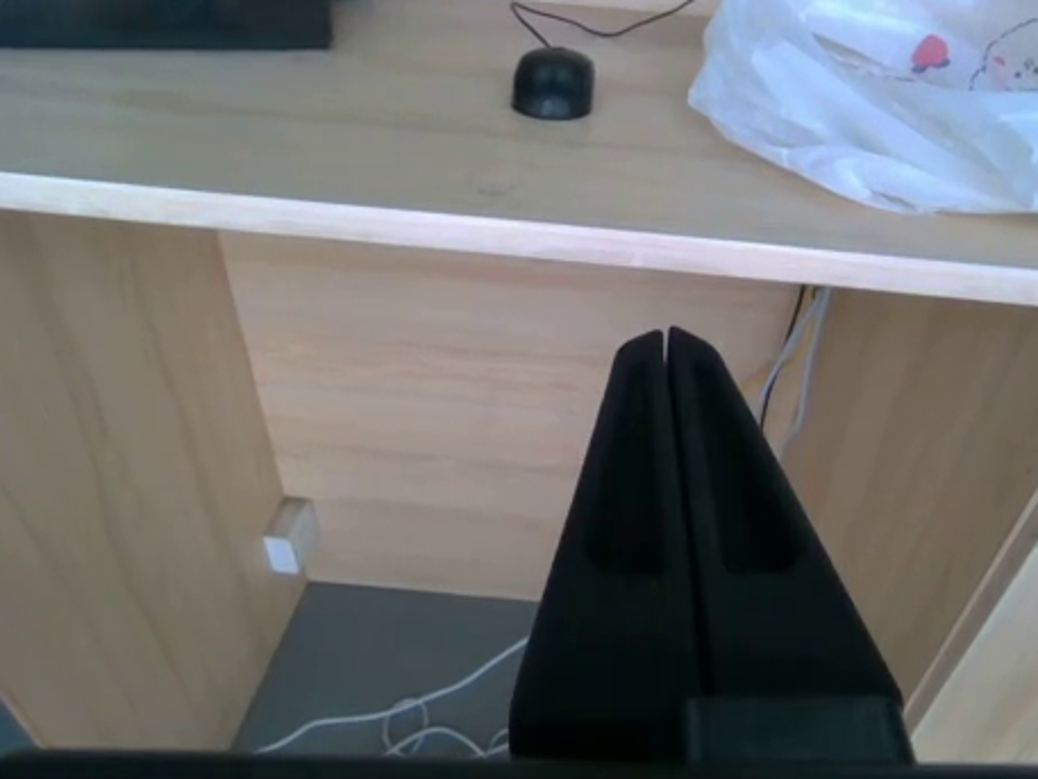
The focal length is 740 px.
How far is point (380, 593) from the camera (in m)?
1.264
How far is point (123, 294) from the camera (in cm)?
73.9
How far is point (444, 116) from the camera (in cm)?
45.6
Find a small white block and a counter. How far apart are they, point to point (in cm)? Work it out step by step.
Small white block: pixel (294, 537), depth: about 113.1 cm
Counter: pixel (341, 164), depth: about 38.4 cm
Gap in the image plane: about 49.1 cm
Depth gap = 113.1 - 38.4 = 74.7 cm
Distance = sqrt(gap in the image plane^2 + depth gap^2) = sqrt(49.1^2 + 74.7^2) = 89.4 cm
